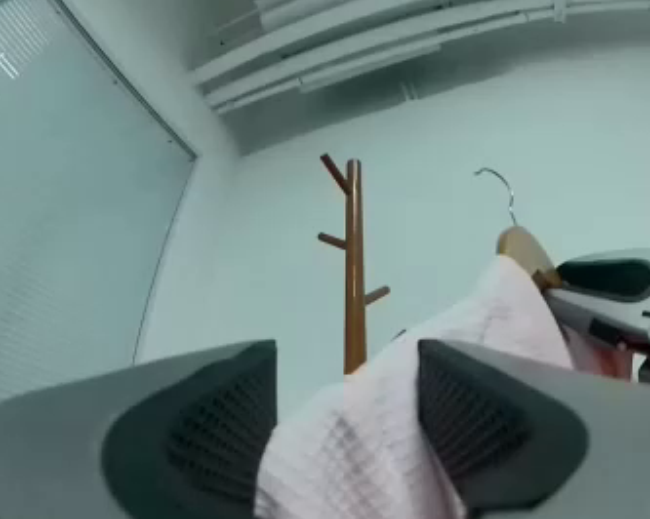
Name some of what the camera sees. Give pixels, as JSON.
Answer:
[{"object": "rack", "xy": [354, 270]}, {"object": "pink cloth", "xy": [356, 512]}]

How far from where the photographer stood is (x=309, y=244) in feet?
3.610

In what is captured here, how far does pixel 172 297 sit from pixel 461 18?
5.335 feet

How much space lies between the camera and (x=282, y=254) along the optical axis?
3.717 ft

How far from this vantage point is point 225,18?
50.42 inches

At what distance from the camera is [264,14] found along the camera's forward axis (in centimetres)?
98.4

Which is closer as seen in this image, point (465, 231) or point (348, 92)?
point (465, 231)

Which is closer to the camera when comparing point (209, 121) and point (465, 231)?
point (465, 231)

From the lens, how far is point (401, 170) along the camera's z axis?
1.070 m

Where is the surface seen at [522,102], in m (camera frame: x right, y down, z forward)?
(0.832, -0.631, 0.962)

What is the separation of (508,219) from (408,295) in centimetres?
40.4

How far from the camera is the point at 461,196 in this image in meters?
0.935

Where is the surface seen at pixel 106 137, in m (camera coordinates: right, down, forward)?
(-0.758, -0.382, 0.827)

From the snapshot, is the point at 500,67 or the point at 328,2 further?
the point at 500,67

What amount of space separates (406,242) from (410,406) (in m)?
0.890

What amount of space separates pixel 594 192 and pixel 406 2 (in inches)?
40.02

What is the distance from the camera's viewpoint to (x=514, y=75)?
102.6 centimetres

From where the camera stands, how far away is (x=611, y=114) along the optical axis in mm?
772
